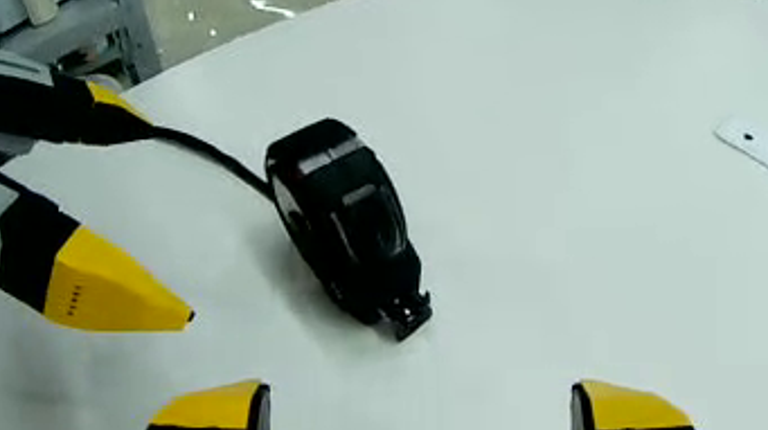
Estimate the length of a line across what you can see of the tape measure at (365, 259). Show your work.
True size ≈ 11.6 cm
Opposite edges: (300, 128), (403, 335)
Size in the image = √((403 - 300)² + (335 - 128)²) = 231 px
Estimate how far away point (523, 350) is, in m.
0.228
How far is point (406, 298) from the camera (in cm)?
23.5
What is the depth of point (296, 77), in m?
0.430
